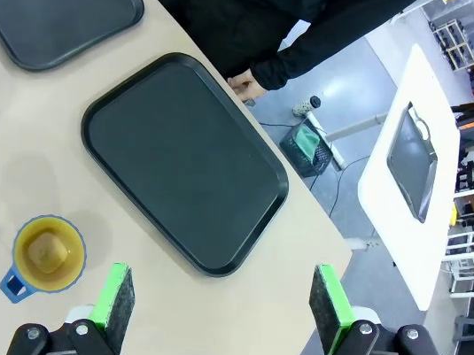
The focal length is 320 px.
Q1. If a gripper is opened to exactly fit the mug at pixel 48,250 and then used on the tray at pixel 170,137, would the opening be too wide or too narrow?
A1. Too narrow.

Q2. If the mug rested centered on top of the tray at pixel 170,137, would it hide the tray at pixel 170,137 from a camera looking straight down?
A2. No.

